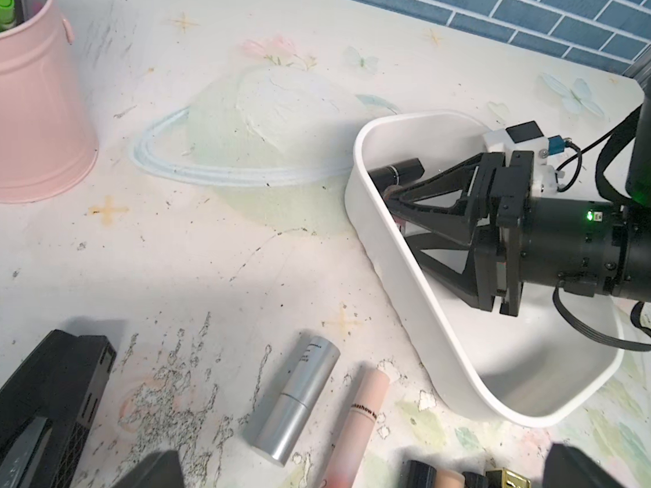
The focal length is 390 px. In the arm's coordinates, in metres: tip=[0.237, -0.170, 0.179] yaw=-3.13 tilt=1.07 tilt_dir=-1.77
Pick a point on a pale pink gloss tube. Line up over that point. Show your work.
Pale pink gloss tube: at (341, 472)
Where the gripper would land: (252, 481)
Gap right in the image ≈ 0.051 m
Gap up in the image ≈ 0.005 m
Image right, in the arm's axes = (cos(yaw), sin(yaw)) = (cos(-3.13), sin(-3.13)) = (-1.000, -0.012)
Image up, in the arm's axes = (-sin(yaw), cos(yaw)) = (0.012, -1.000)
Move = gap right × image right + gap up × image up = 0.051 × (-1.000, -0.012) + 0.005 × (0.012, -1.000) = (-0.051, -0.006) m
New position = tip + move = (0.237, -0.170) + (-0.051, -0.006) = (0.186, -0.176) m
Distance to move = √((-0.051)² + (-0.006)²) = 0.051 m
Lined up to begin with (within 0.02 m)? 0.051 ≥ 0.02, so no
